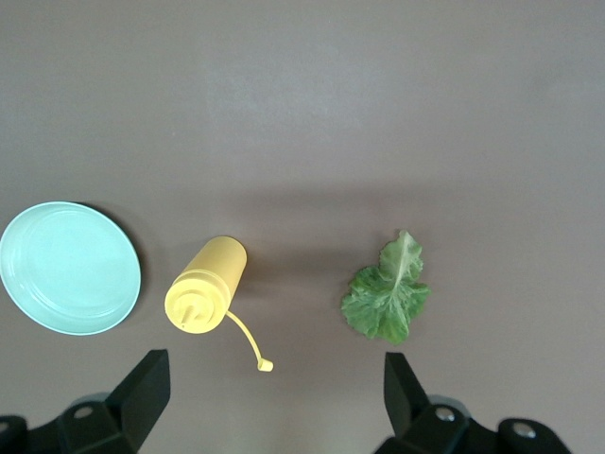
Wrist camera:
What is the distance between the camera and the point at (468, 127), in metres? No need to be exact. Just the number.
0.48
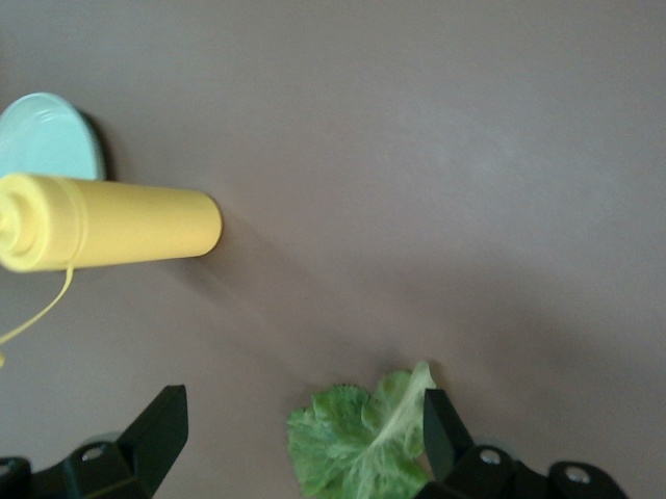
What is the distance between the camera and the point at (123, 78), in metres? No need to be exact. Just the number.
0.43
